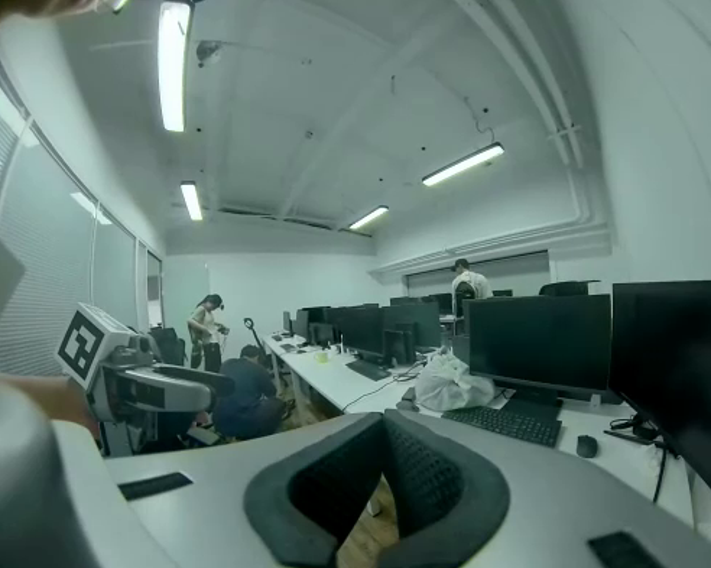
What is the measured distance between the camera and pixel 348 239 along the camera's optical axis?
5923mm

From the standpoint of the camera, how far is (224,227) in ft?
14.71

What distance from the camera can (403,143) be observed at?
2907 mm

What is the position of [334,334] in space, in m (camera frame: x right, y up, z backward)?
(-0.254, -0.590, -2.534)

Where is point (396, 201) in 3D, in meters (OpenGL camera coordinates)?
(0.857, 1.802, -4.572)

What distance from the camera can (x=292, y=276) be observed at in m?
5.04

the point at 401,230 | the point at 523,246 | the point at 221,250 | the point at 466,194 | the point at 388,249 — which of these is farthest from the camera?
the point at 388,249

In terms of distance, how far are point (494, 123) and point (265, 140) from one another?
10.121ft

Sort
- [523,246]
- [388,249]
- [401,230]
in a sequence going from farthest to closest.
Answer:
1. [388,249]
2. [401,230]
3. [523,246]

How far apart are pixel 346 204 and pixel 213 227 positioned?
2.92 metres

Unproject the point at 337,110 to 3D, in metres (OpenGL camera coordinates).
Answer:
(-0.280, 2.124, -2.355)

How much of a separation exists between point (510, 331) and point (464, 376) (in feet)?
0.84

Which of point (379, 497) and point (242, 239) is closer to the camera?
point (379, 497)

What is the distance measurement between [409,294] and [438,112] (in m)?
4.15

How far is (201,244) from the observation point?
4.20 meters

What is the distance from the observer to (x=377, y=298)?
6.03 meters

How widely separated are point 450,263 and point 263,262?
400.6 centimetres

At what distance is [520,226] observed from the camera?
109.17 inches

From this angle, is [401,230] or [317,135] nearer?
[317,135]

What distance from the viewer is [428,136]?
105.70 inches

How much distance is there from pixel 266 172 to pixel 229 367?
323.9 cm

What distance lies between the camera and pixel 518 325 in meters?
0.66
